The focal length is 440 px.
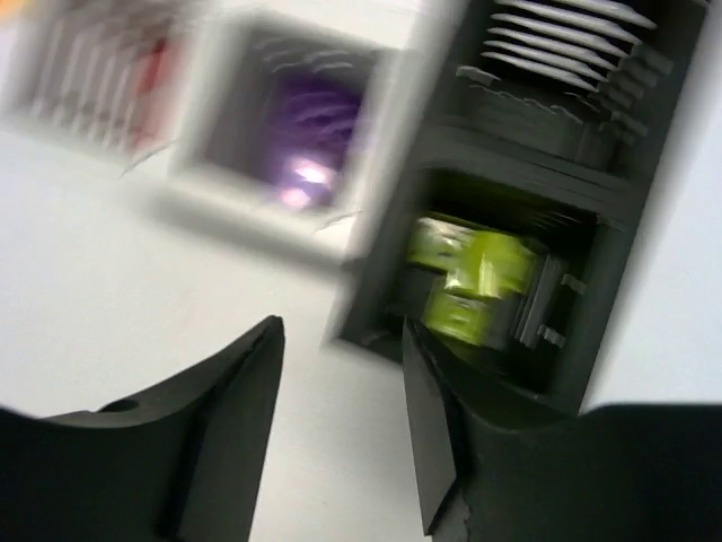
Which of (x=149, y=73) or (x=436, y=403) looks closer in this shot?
(x=436, y=403)

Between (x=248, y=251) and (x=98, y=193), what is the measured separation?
0.452ft

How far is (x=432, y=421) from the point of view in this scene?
0.09 meters

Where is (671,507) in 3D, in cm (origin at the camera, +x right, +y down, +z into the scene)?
(2.1, 1.6, 3.0)

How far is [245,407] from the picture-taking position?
0.10m

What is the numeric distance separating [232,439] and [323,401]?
0.24 meters

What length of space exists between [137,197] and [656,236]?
38.4 centimetres

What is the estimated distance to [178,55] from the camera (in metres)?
0.28

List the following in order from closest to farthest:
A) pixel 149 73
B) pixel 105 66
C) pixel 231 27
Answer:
1. pixel 231 27
2. pixel 149 73
3. pixel 105 66

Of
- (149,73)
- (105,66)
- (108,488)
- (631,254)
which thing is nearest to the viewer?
(108,488)

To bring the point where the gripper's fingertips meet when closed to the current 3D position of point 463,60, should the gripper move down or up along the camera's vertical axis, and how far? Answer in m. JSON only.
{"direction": "up", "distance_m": 0.111}

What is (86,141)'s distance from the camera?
1.174 feet

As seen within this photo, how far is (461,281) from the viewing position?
0.913 feet

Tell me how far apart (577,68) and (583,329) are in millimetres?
150

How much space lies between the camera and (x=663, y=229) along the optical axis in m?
0.29

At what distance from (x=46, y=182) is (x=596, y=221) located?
1.328 feet

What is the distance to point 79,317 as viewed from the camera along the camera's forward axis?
35.4cm

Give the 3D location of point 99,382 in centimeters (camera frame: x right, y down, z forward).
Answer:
(-20.9, 8.4, 35.0)

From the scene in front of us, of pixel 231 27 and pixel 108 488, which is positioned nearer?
pixel 108 488

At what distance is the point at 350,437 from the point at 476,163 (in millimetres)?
219

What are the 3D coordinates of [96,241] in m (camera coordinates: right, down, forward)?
(-0.214, -0.029, 0.354)

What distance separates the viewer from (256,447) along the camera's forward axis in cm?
11.2

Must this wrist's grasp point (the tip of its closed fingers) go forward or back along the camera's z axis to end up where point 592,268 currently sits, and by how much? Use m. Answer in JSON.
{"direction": "forward", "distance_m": 0.044}

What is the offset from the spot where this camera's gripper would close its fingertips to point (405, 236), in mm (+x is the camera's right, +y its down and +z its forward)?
(25, -34, 42)

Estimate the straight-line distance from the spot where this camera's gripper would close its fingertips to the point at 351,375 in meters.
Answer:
0.18

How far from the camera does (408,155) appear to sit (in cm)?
19.0

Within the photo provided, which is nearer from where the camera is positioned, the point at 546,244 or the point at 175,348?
the point at 546,244
